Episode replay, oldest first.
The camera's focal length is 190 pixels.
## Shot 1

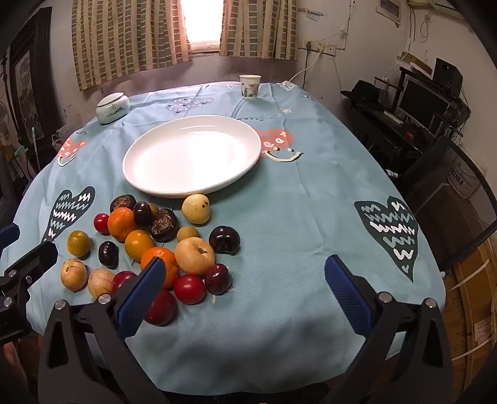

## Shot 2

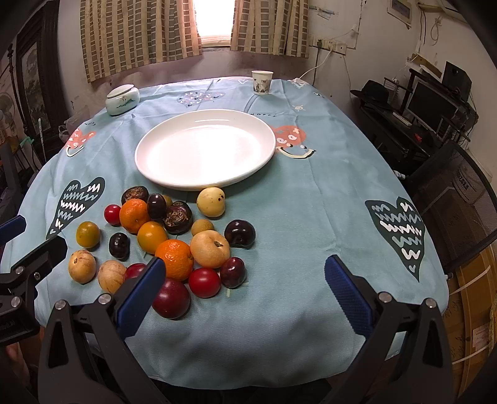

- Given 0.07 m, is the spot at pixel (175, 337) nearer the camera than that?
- no
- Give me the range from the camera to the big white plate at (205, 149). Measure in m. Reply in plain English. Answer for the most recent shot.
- In camera coordinates, the big white plate at (205, 149) has a depth of 0.343 m.
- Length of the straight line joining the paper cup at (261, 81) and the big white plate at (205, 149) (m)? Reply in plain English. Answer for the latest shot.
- The paper cup at (261, 81) and the big white plate at (205, 149) are 0.378 m apart.
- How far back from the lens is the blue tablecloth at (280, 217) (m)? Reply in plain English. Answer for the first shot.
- As far as I can tell, the blue tablecloth at (280, 217) is 0.257 m from the camera.
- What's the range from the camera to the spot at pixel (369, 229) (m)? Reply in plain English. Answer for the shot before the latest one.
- The depth of the spot at pixel (369, 229) is 0.234 m.
